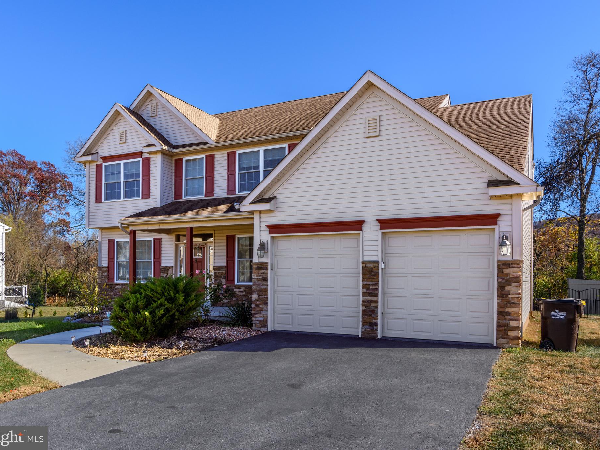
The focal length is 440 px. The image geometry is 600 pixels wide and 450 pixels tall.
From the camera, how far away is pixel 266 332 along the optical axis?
11288mm

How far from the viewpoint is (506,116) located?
12.4 m

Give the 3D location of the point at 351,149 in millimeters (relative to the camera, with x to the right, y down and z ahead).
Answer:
(1264, -1864, 10686)

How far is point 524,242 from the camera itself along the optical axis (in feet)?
39.2

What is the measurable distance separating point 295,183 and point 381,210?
2427 millimetres

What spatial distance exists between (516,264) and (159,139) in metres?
12.9

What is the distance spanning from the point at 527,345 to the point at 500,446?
565cm

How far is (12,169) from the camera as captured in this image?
36.6m

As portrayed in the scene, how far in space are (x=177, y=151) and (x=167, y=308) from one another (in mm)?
7675

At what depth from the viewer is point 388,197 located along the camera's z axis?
1017cm

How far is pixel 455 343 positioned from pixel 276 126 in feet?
32.1

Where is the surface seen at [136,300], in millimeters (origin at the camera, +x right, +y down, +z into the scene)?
(-3820, 1764, 10367)

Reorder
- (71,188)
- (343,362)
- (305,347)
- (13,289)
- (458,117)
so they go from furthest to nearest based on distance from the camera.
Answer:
(71,188) → (13,289) → (458,117) → (305,347) → (343,362)

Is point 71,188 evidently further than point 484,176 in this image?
Yes

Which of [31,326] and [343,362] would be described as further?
[31,326]

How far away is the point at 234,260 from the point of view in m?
15.2

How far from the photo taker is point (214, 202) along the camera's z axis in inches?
596

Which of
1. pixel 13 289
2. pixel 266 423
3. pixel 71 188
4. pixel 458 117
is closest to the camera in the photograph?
pixel 266 423

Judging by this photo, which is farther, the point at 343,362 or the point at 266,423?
the point at 343,362

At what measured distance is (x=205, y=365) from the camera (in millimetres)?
8055

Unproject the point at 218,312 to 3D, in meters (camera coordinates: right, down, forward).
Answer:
(-2.69, 2.91, 14.62)

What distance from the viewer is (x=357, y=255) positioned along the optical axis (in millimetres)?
10487

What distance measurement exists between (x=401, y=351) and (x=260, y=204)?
16.8 feet
